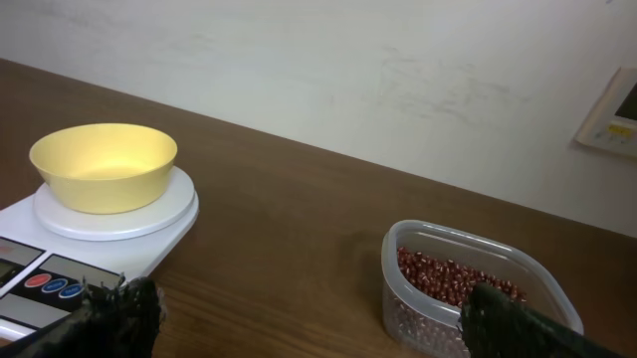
* **the point at (420, 243)-the point at (245, 211) closer to camera:** the point at (420, 243)
* **the point at (63, 283) depth from viewpoint:** 24.7cm
* **depth order the point at (429, 159) vs the point at (388, 216) - farther:** the point at (429, 159)
* **camera-to-point at (195, 98) distance:** 64.3cm
* **range to the point at (306, 165):** 56.0cm
